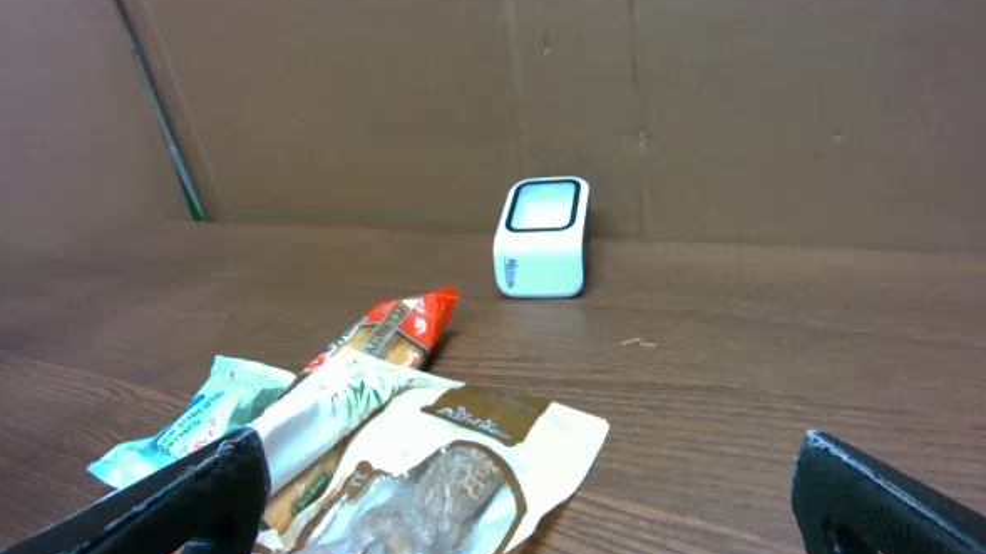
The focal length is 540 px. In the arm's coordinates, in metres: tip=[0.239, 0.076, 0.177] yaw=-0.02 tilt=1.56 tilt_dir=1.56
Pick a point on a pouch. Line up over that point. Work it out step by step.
Pouch: at (442, 474)
Spot straight below the gripper: below the image
Error right in the image: about -0.071 m
Error up in the image: about 0.157 m
Image right, in the arm's axes = (cos(yaw), sin(yaw)) = (cos(-0.02), sin(-0.02)) = (1.000, -0.020)
Image up, in the arm's axes = (-sin(yaw), cos(yaw)) = (0.020, 1.000)
Move = error right * image right + error up * image up = -0.071 * (1.000, -0.020) + 0.157 * (0.020, 1.000) = (-0.068, 0.158) m
Target = tip + move = (0.239, 0.076) + (-0.068, 0.158) = (0.171, 0.234) m
Length of the move = sqrt((-0.068)^2 + 0.158^2) = 0.172 m
Already lined up (within 0.02 m)? 0.172 >= 0.02, so no
